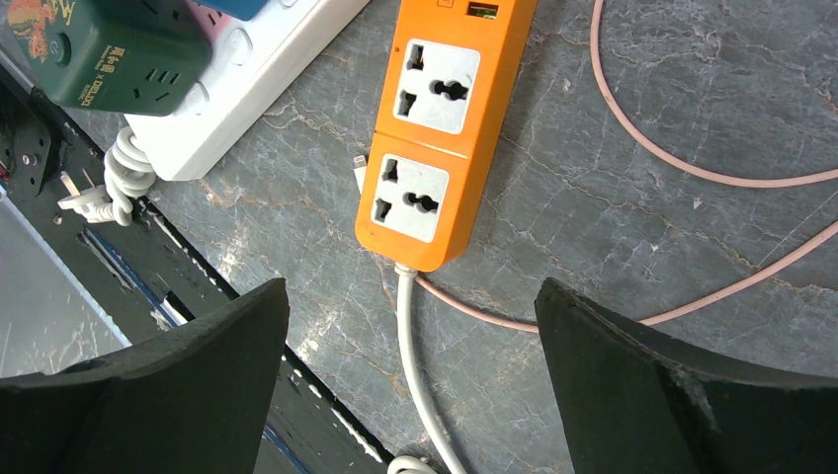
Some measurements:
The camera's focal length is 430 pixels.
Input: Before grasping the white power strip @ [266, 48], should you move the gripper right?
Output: no
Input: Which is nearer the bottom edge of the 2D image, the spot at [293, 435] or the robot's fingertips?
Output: the spot at [293, 435]
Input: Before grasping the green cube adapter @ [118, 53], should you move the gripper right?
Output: no
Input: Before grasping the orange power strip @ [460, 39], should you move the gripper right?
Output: yes
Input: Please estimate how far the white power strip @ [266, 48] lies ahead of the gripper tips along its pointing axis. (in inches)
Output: 5.0
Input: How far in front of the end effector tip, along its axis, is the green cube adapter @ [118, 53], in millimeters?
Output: 102
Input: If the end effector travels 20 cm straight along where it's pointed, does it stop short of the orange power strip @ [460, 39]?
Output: no
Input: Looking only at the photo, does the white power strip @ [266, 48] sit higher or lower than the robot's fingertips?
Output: higher
